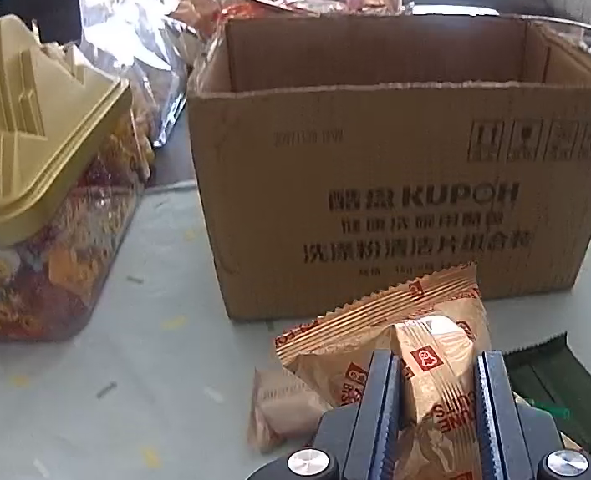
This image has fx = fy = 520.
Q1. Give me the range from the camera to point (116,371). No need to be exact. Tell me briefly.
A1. Roughly 30 centimetres.

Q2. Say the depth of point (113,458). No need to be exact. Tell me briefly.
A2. Somewhere near 25 centimetres.

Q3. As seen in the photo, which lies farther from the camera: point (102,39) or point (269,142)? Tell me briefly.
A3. Point (102,39) is the more distant one.

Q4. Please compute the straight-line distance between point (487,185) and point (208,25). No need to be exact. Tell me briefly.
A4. Around 41 centimetres.

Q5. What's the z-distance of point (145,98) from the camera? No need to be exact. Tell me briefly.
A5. Maybe 53 centimetres.

